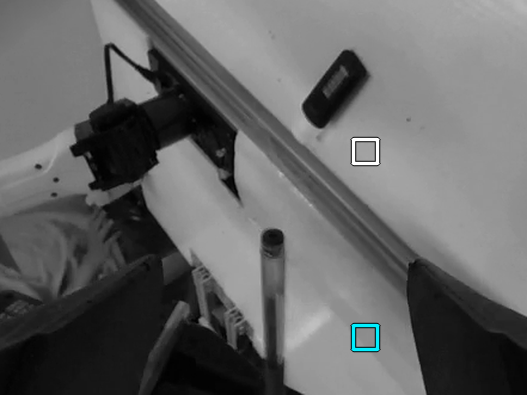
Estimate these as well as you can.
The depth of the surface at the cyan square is 51.6cm.
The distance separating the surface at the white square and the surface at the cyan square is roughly 24.6cm.
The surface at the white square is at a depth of 36.6cm.
